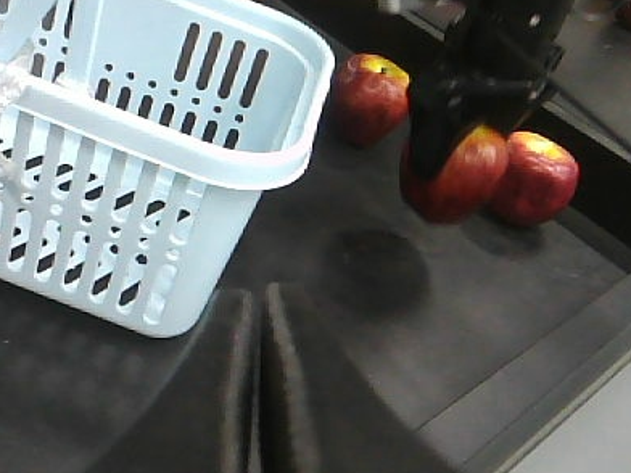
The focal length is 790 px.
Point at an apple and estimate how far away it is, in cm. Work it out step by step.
Pixel: (538, 184)
Edge pixels: (523, 225), (548, 141)
Size in the image = √((548 − 523)² + (225 − 141)²) = 88 px
Real size ≈ 7.8 cm
Depth = focal length × real size / size in the image = 790 × 7.8 / 88 = 70.0 cm
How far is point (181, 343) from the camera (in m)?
0.47
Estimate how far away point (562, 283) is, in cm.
65.6
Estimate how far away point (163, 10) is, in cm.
53.8
